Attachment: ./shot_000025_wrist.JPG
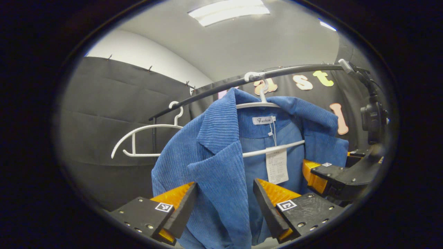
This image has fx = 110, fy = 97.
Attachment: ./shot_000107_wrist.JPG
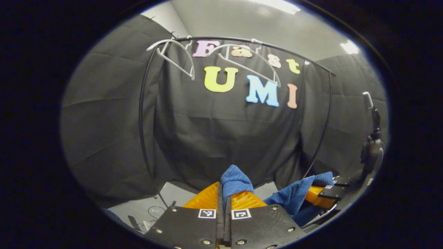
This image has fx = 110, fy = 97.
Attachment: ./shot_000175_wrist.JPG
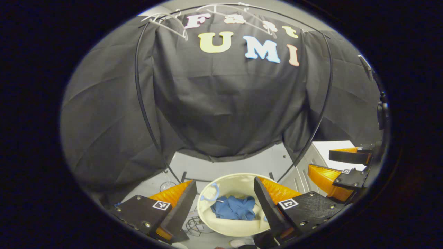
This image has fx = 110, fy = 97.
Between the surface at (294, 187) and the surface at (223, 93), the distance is 38.3 inches.
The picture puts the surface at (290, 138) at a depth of 41.3 inches.
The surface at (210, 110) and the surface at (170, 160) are 30.1 inches apart.
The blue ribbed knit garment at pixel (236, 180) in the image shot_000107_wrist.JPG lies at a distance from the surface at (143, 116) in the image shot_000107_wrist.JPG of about 38.8 inches.
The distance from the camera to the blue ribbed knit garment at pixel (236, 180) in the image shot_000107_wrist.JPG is 4.9 inches.
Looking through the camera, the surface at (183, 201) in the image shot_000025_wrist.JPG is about 3.4 inches away.
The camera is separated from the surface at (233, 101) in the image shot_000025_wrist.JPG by 6.0 inches.
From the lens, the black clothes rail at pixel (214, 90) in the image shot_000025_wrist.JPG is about 11.1 inches away.
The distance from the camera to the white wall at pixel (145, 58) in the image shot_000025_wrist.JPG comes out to 44.4 inches.
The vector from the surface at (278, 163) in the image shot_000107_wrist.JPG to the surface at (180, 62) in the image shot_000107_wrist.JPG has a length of 61.6 inches.
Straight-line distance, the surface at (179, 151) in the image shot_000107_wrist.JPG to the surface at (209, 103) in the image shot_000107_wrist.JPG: 21.2 inches.
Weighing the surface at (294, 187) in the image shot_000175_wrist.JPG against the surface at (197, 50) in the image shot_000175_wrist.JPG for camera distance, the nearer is the surface at (294, 187) in the image shot_000175_wrist.JPG.
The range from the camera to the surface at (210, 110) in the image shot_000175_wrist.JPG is 34.3 inches.
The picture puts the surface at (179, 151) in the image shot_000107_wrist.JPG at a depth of 35.5 inches.
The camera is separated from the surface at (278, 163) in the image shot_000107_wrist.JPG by 38.2 inches.
